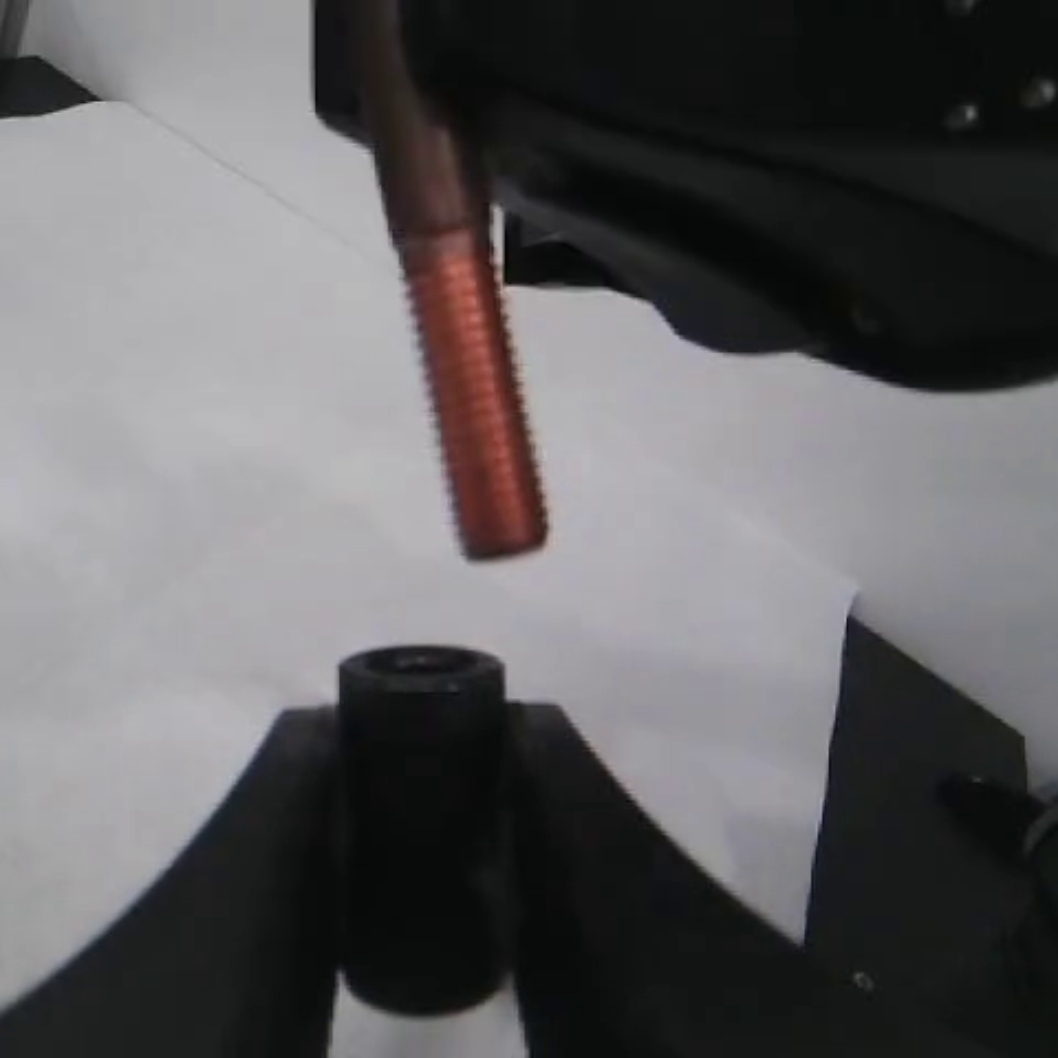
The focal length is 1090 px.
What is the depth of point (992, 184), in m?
0.104
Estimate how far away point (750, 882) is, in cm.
45.9
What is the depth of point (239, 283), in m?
0.647
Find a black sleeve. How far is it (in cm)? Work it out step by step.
Location: (424, 697)
Opposite edges: (423, 646), (423, 1015)
Size in pixels = 1015 - 646 = 369 px
True size ~ 3.6 cm
Distance = focal length * true size / size in pixels = 1090 * 3.6 / 369 = 10.6 cm
